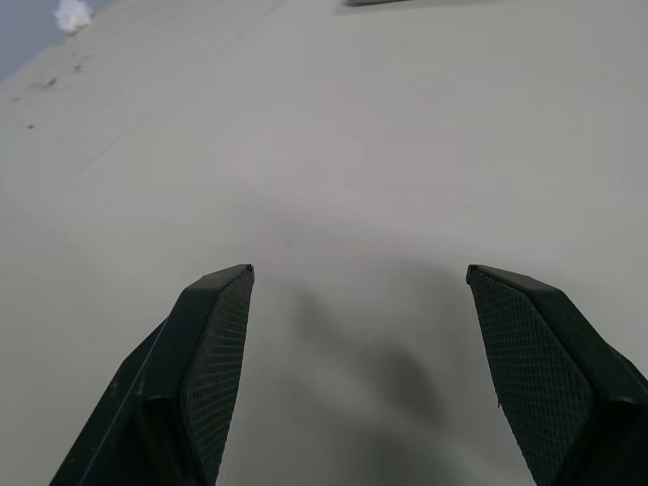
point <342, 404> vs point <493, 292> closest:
point <493, 292>
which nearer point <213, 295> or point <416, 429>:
point <213, 295>
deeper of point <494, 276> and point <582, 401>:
point <494, 276>
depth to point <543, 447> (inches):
3
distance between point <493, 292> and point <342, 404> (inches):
2
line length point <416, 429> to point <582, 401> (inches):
2
